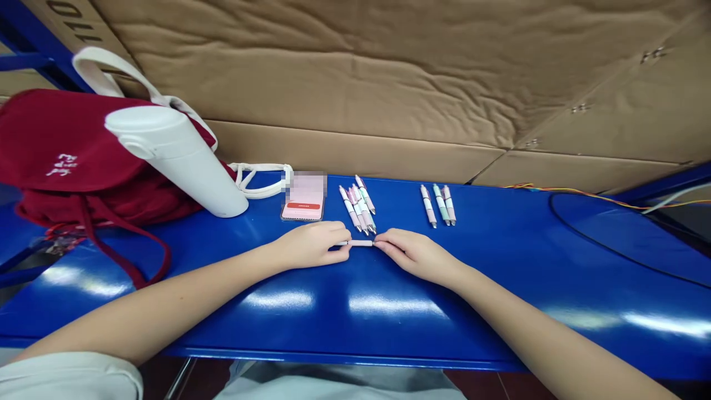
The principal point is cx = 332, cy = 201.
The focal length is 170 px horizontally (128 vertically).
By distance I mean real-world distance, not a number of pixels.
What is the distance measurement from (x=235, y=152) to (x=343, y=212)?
0.962 ft

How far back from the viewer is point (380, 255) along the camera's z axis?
0.27 metres

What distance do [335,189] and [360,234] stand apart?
142 mm

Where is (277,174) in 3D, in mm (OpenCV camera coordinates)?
(-133, -86, 423)

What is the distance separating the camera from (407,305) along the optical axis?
23.9cm

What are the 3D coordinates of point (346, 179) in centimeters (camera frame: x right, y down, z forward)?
(3.3, -6.6, 41.0)

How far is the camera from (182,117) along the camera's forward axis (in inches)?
7.26

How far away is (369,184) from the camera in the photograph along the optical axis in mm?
408

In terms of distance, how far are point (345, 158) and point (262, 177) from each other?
20.3 cm

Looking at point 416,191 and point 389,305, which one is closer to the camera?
point 389,305

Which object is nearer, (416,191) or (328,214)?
(328,214)

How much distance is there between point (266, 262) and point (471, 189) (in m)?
0.51

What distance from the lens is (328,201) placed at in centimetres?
36.3

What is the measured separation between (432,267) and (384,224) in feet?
0.39

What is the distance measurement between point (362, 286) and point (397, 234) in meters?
0.11

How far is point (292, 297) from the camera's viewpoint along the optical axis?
0.24 m

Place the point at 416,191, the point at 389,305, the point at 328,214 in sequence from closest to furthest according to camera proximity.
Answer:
the point at 389,305, the point at 328,214, the point at 416,191

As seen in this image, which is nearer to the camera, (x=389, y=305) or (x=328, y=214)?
(x=389, y=305)

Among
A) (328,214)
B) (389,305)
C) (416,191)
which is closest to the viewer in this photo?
(389,305)

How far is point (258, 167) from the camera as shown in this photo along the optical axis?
16.11 inches

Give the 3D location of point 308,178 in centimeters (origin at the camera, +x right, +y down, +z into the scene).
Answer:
(-5.8, -7.2, 41.7)

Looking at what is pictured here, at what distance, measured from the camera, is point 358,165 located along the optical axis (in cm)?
41.7

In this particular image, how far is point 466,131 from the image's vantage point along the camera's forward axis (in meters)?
0.33
